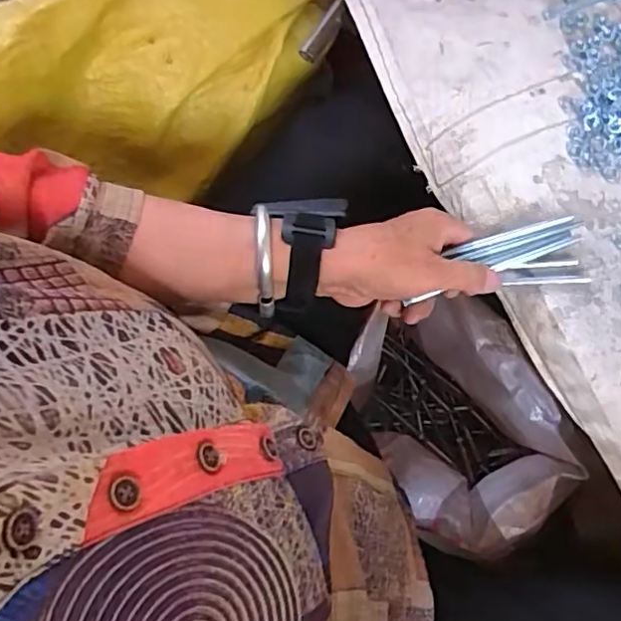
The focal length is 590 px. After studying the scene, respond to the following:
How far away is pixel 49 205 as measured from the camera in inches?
14.09

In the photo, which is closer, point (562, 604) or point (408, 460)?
point (562, 604)

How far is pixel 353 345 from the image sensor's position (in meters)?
0.614

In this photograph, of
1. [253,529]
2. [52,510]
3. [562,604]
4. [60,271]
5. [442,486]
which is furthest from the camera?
[442,486]

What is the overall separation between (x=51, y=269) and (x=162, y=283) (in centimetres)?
7.6

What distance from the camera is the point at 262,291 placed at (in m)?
0.399

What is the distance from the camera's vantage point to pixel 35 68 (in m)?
0.441

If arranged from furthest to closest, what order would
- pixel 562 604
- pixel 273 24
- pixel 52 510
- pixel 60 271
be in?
1. pixel 273 24
2. pixel 562 604
3. pixel 60 271
4. pixel 52 510

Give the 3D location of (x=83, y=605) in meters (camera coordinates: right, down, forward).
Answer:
(-0.074, 0.098, 0.223)

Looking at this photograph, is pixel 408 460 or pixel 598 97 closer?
pixel 598 97

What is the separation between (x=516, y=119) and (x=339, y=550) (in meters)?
0.343

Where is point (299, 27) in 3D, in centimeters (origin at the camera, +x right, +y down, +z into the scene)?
(-0.8, -27.9, 56.6)

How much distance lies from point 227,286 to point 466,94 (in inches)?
9.63

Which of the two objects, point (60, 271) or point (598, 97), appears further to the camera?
point (598, 97)

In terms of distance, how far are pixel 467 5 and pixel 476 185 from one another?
16.3 centimetres

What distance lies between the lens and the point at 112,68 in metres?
0.491

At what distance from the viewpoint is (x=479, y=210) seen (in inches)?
17.86

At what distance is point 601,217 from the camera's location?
43.4cm

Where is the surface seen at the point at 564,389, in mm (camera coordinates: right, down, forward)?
(191, 58, 424)

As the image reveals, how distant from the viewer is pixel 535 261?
1.409 ft

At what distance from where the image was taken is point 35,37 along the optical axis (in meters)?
0.436

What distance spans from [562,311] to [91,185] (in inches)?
13.10

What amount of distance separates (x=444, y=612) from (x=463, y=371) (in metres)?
0.245
